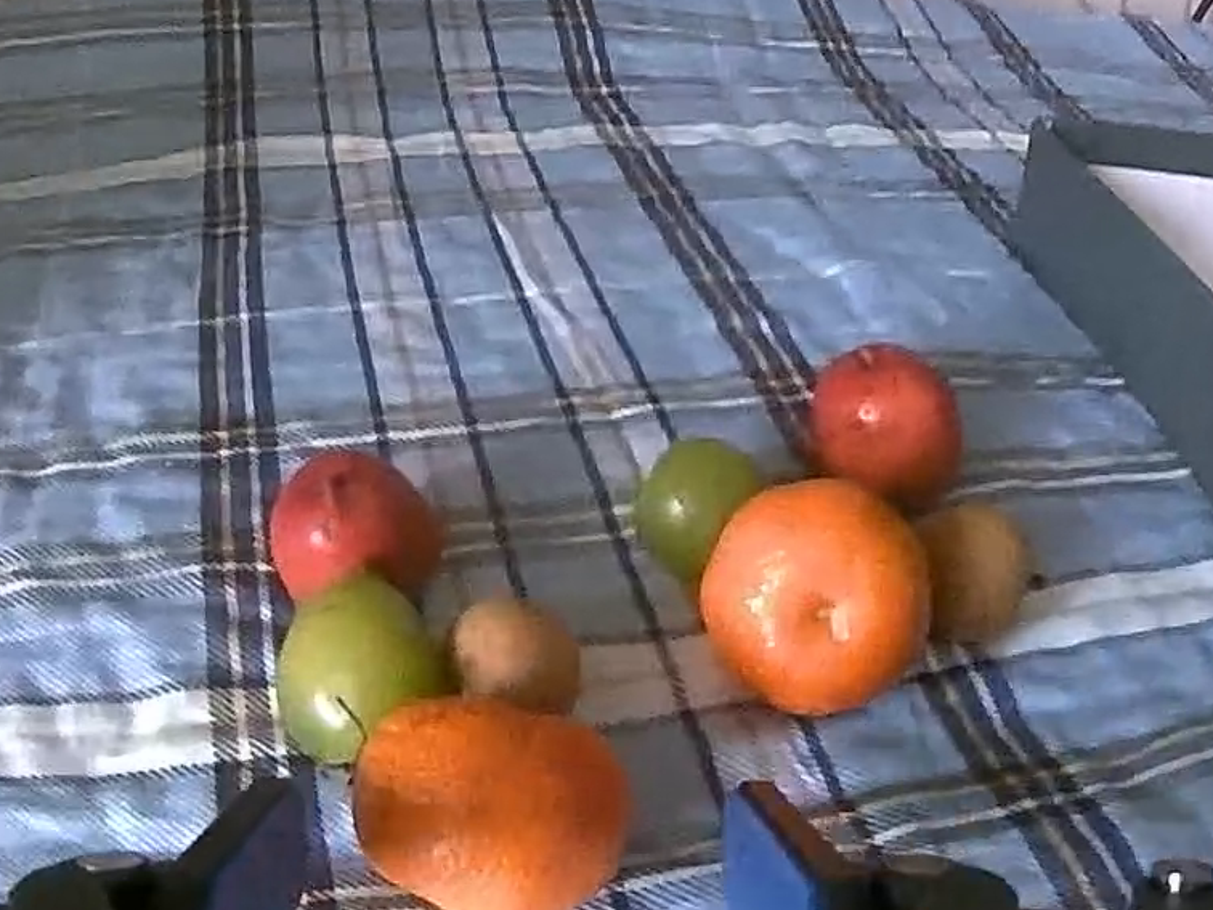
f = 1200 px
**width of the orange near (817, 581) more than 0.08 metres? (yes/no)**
No.

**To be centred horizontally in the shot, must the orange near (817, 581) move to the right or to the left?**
left

